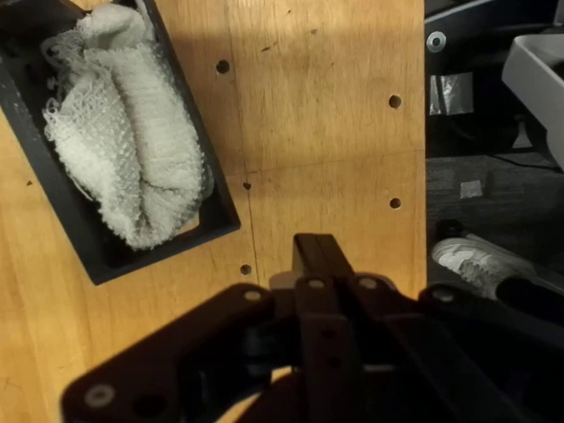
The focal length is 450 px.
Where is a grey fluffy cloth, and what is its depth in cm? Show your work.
Position in the image: (120, 130)
Opposite edges: (59, 154), (183, 102)
Span in the image = √((183 − 59)² + (154 − 102)²) = 134 px
Physical span ≈ 6.4 cm
Distance from the camera = focal length × physical span ÷ span in the image = 450 × 6.4 ÷ 134 = 21.5 cm
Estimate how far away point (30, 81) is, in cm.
21.6
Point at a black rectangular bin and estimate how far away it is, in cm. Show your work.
Position in the image: (6, 24)
Opposite edges: (23, 150), (186, 83)
Span in the image = √((186 − 23)² + (150 − 83)²) = 176 px
Physical span ≈ 8.0 cm
Distance from the camera = focal length × physical span ÷ span in the image = 450 × 8.0 ÷ 176 = 20.5 cm
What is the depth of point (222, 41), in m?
0.328
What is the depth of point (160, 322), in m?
0.381
